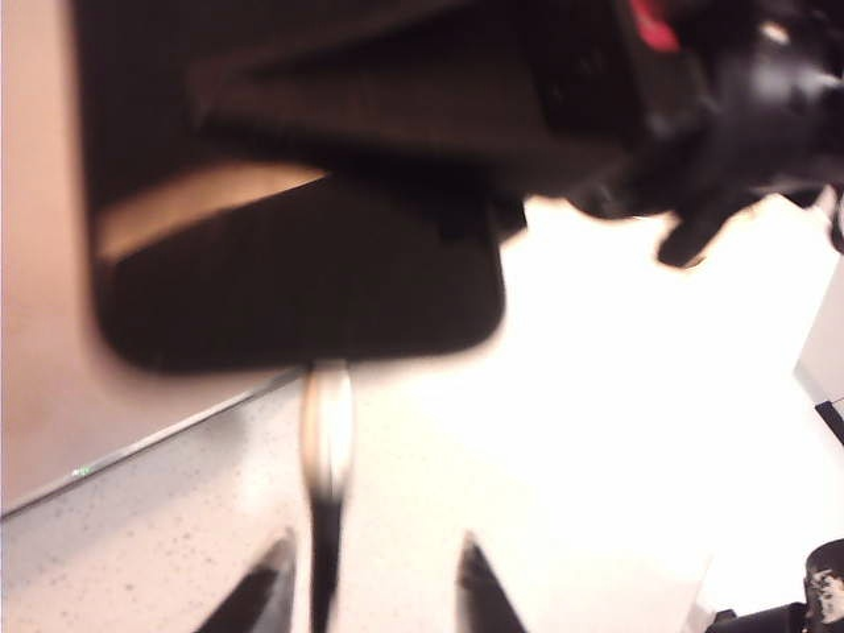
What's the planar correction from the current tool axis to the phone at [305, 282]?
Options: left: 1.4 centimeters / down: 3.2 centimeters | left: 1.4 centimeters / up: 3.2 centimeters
left: 1.4 centimeters / up: 3.2 centimeters
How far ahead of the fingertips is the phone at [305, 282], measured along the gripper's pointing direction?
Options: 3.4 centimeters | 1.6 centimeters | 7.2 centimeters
3.4 centimeters
